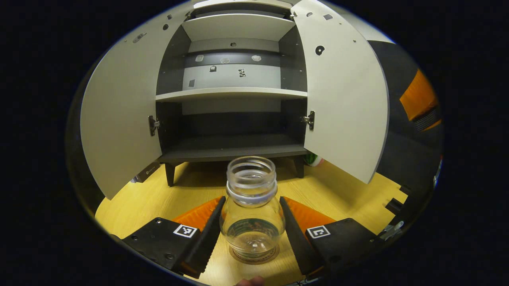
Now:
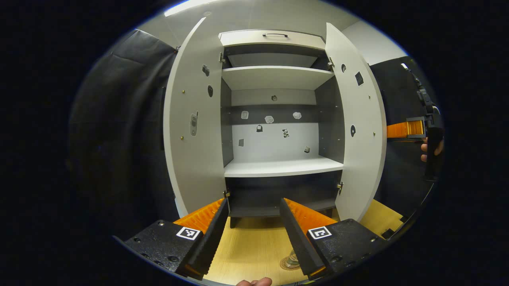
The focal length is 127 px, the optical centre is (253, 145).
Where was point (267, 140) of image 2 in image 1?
[221, 79]
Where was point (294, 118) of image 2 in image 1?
[253, 61]
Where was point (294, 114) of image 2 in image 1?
[253, 57]
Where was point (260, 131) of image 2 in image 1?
[213, 71]
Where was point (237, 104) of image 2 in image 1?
[194, 50]
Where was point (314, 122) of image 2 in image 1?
[275, 66]
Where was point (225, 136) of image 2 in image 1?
[172, 71]
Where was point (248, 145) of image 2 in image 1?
[199, 85]
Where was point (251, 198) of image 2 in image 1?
[196, 142]
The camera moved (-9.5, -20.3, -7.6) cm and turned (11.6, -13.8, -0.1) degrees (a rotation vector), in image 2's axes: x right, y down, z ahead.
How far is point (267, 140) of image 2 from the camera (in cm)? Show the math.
Same point in image 1: (221, 79)
Lens distortion: too large to triangulate
Estimated depth ≈ 68.7 cm
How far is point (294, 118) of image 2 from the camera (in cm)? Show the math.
Same point in image 1: (253, 61)
Lens distortion: too large to triangulate
Estimated depth ≈ 66.7 cm
